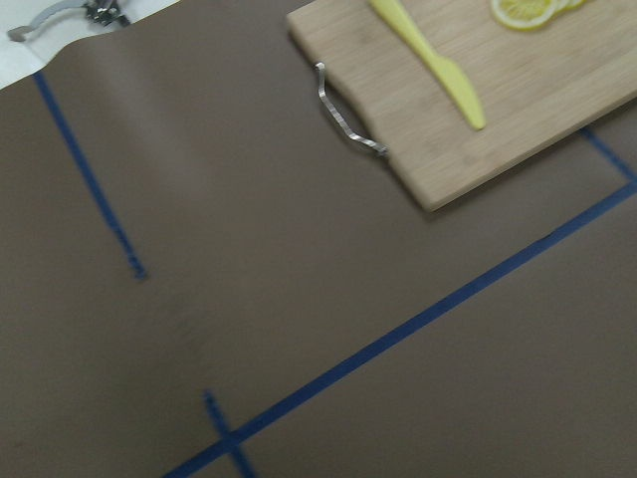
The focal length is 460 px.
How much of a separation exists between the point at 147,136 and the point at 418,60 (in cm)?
25.8

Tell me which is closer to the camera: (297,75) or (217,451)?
(217,451)

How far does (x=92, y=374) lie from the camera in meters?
0.365

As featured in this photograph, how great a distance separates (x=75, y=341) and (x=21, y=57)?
41.4cm

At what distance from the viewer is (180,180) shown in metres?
0.412

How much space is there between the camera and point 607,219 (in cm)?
37.6

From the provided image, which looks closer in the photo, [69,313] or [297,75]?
[69,313]

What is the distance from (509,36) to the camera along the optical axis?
420mm

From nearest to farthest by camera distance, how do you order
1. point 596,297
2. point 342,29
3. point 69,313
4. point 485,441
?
point 485,441 < point 596,297 < point 69,313 < point 342,29

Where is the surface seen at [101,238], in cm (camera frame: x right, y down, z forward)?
(-18.8, -0.3, 40.0)

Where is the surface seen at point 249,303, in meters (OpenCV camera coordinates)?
(-0.056, 0.050, 0.374)

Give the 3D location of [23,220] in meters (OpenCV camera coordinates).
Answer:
(-0.263, -0.019, 0.410)

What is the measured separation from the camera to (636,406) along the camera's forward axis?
0.332 meters

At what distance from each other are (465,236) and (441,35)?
0.627 feet

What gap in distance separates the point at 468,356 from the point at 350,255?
11.9cm

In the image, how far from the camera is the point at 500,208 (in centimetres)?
38.4

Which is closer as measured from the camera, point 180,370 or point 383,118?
point 180,370

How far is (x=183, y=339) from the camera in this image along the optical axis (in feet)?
1.209

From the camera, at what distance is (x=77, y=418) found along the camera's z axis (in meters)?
0.355

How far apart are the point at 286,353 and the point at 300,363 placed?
1.4 centimetres

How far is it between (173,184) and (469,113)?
0.872 feet

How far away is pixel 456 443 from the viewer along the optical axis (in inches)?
13.15

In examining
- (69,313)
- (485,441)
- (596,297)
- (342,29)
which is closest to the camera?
(485,441)
